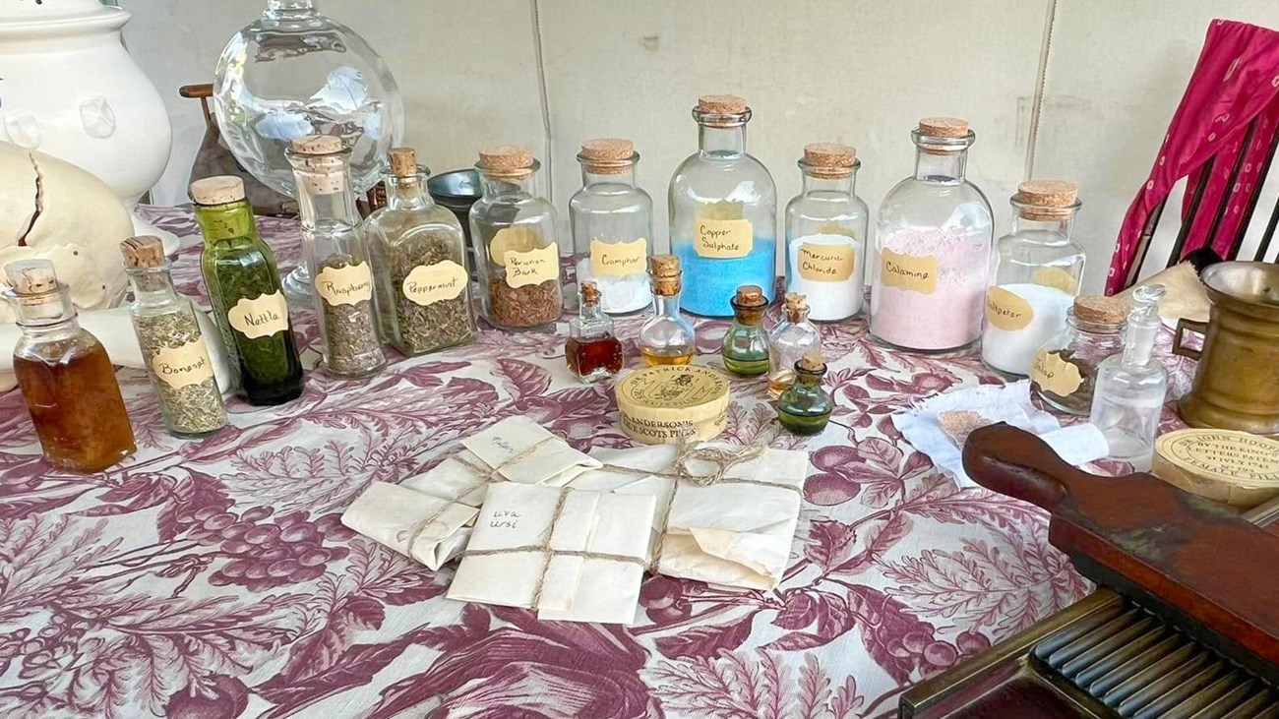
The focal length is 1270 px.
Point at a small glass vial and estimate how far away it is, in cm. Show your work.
Position in the image: (335, 258)
Edge pixels: (315, 137), (358, 378)
Size in pixels = √((358 − 315)² + (378 − 137)²) = 245 px
Actual size ≈ 15.1 cm
Distance from the camera = focal length × actual size / size in pixels = 1270 × 15.1 / 245 = 78.3 cm
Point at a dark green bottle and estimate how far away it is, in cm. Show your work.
Position in the image: (247, 294)
Edge pixels: (212, 179), (277, 402)
Size in pixels = √((277 − 212)² + (402 − 179)²) = 232 px
Actual size ≈ 13.8 cm
Distance from the camera = focal length × actual size / size in pixels = 1270 × 13.8 / 232 = 75.5 cm
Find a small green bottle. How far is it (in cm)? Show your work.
Position in the image: (747, 334)
Edge pixels: (745, 377), (750, 284)
Size in pixels = √((750 − 745)² + (377 − 284)²) = 93 px
Actual size ≈ 5.9 cm
Distance from the camera = focal length × actual size / size in pixels = 1270 × 5.9 / 93 = 80.6 cm
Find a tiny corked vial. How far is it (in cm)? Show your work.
Position in the image: (171, 344)
Edge pixels: (136, 237), (203, 434)
Size in pixels = √((203 − 136)² + (434 − 237)²) = 208 px
Actual size ≈ 11.9 cm
Distance from the camera = focal length × actual size / size in pixels = 1270 × 11.9 / 208 = 72.7 cm
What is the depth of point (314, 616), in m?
0.599
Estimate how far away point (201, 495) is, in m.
0.694
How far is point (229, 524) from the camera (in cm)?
66.9
